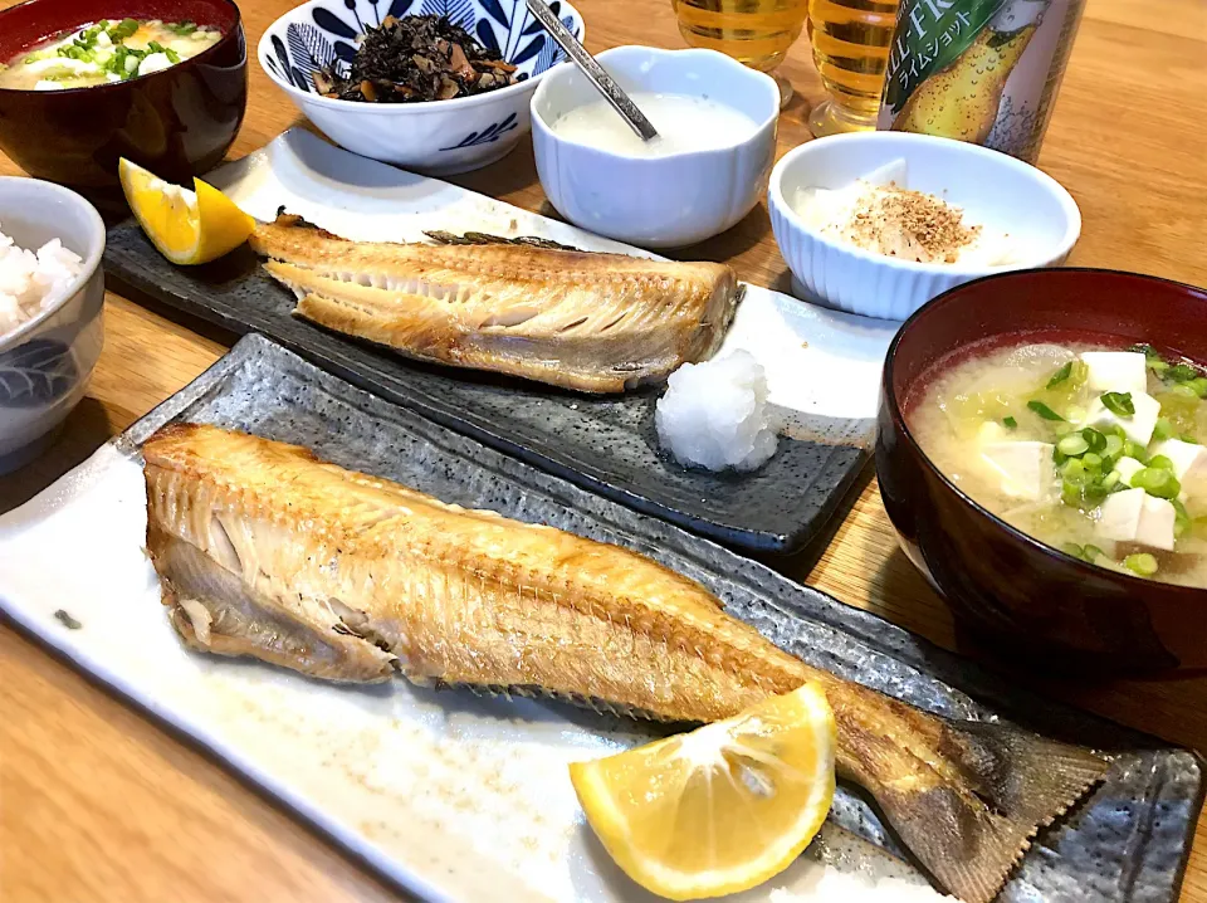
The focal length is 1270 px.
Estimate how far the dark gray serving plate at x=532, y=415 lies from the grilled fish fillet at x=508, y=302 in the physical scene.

4.5 centimeters

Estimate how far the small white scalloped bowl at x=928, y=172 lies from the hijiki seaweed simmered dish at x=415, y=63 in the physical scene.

21.4 centimeters

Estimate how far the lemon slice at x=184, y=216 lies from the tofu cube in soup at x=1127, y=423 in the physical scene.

32.7 centimeters

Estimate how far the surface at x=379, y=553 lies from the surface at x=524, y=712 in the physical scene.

6.0 centimeters

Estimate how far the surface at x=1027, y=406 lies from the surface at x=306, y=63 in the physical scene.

35.1 centimeters

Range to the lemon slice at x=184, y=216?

46.3 centimeters

